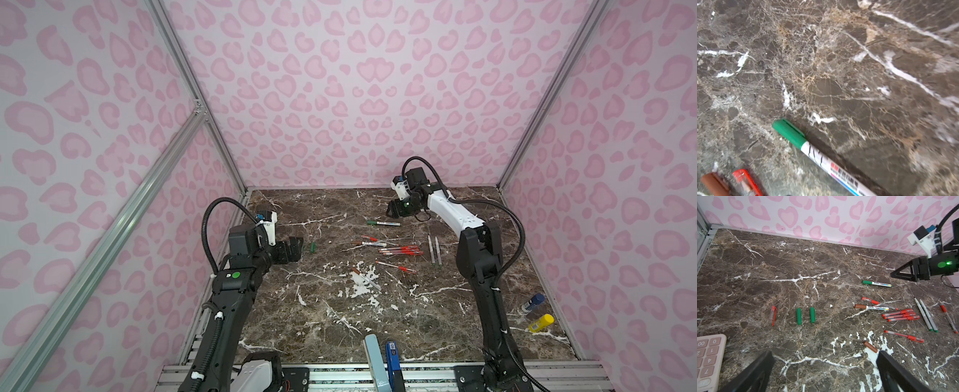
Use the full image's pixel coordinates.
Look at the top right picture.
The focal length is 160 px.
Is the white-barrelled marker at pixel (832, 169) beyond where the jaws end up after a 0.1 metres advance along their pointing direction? nope
